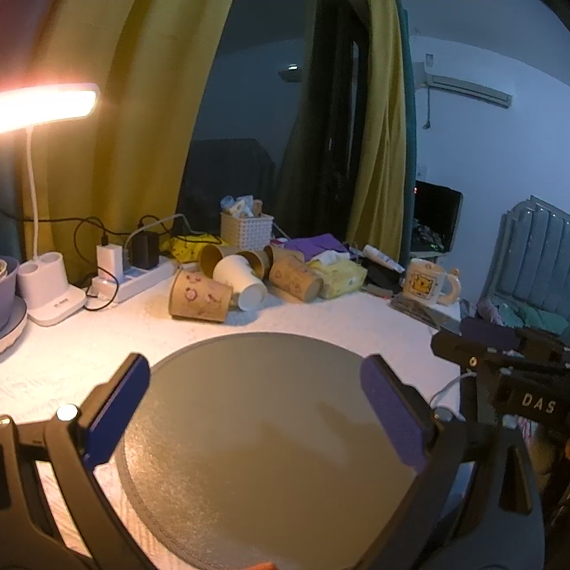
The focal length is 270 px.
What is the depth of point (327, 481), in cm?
16.7
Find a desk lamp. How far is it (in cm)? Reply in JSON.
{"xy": [51, 299], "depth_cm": 33.6}
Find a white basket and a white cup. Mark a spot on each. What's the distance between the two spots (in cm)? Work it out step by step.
White basket: at (244, 232), depth ≈ 59.3 cm
White cup: at (233, 272), depth ≈ 43.8 cm
Difference in the image plane ≈ 9.6 cm
Depth difference = 59.3 − 43.8 = 15.5 cm
Total distance = √(difference in the image plane² + depth difference²) = √(9.6² + 15.5²) = 18.2 cm
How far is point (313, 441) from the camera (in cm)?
20.7
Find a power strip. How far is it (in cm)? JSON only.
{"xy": [136, 282], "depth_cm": 43.5}
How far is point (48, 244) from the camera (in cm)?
34.3
